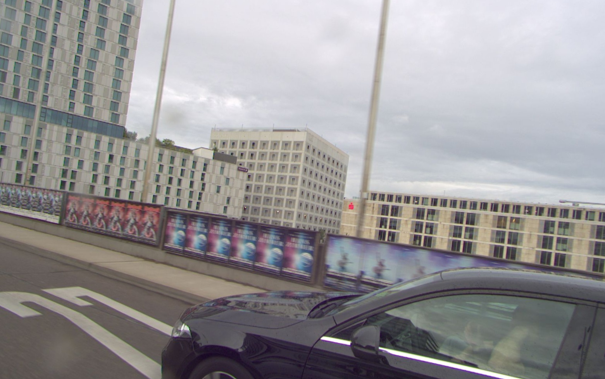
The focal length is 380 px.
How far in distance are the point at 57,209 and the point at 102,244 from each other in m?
2.18

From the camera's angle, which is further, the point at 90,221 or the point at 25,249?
the point at 90,221

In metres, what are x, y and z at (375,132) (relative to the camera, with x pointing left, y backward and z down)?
(-1.32, -7.11, -0.98)

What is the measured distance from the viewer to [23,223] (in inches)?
447

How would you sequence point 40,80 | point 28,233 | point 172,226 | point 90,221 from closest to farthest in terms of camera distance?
point 172,226 < point 90,221 < point 28,233 < point 40,80

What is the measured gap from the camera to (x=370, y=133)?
22.8 feet

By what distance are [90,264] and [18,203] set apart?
6.36 metres

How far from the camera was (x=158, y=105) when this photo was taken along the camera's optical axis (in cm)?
982

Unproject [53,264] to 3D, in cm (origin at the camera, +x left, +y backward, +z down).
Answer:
(501, -743, 145)

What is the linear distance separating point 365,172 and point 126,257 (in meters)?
5.82

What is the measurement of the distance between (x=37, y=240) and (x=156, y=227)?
11.7 ft

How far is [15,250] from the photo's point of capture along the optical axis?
330 inches

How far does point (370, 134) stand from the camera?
6.95 meters

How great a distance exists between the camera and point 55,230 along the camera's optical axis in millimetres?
10518

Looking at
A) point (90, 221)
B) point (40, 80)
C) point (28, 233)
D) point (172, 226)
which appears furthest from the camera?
point (40, 80)

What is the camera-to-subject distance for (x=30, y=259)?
24.7ft

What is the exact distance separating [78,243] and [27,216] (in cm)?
277

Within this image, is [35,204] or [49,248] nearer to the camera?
[49,248]

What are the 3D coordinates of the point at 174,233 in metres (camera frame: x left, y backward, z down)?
(2.83, -8.29, 0.92)

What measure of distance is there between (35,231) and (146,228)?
4.78 metres

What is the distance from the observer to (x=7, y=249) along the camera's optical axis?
27.1 ft

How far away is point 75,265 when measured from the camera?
7.43 meters
